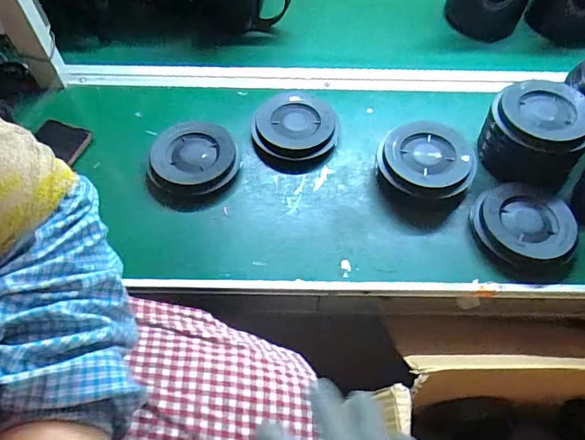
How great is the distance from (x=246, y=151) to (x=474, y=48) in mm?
509

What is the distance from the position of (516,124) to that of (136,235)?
1.623 feet

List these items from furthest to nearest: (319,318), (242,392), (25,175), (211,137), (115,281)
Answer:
(319,318) → (211,137) → (242,392) → (115,281) → (25,175)

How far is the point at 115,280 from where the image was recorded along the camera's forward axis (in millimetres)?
299

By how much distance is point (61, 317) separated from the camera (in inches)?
10.18

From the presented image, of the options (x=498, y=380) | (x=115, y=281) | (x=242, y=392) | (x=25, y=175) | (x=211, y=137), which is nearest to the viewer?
(x=25, y=175)

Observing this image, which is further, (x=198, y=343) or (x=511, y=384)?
(x=511, y=384)

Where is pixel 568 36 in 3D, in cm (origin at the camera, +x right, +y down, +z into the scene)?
(50.4, -33.5, 80.4)

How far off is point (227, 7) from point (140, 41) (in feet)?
0.531

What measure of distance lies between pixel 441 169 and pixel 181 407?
15.83 inches

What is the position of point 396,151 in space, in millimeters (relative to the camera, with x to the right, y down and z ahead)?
(135, -88, 569)

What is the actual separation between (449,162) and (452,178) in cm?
2.8

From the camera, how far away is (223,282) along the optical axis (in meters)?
0.507

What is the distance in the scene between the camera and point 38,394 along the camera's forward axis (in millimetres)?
231

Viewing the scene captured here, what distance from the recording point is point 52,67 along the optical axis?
0.642m

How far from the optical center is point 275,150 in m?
0.590

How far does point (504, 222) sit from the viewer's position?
0.538m

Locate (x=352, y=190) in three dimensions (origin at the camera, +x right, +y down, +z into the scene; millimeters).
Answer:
(79, -38, 582)

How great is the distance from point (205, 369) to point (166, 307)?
0.099m

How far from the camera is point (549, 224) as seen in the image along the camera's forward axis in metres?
0.534

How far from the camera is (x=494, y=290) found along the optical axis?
51.0cm

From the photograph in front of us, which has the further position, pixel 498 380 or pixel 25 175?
pixel 498 380

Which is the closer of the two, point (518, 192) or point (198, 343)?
point (198, 343)
